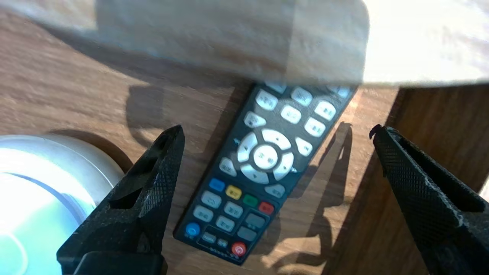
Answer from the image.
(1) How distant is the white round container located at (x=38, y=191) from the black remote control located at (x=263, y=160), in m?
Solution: 0.100m
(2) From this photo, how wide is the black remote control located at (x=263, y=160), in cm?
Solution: 4.6cm
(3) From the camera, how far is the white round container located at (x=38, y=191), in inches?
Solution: 4.0in
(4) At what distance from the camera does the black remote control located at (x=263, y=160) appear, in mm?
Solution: 131mm
